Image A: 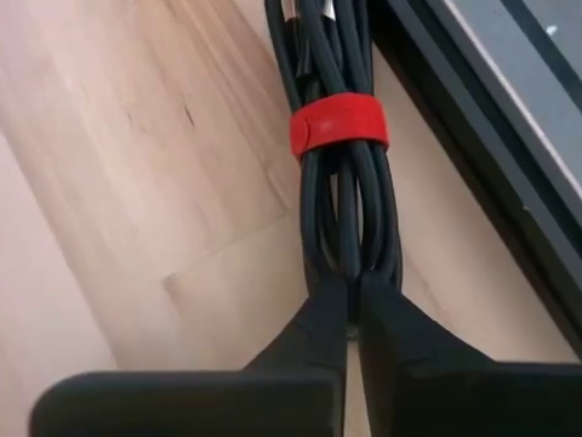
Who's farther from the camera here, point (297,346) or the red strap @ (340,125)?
The red strap @ (340,125)
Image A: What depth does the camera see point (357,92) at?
11.8 cm
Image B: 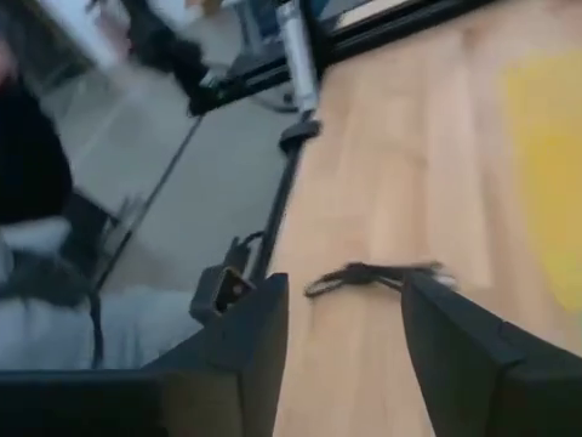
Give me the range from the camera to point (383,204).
35.9 cm
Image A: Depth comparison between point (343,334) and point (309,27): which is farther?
Point (309,27)
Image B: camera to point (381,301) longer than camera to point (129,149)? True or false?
False
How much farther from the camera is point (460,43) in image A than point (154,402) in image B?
9.8 cm
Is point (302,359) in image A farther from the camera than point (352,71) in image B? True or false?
False
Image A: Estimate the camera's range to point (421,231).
13.5 cm
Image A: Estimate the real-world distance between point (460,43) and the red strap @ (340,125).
6.1 cm
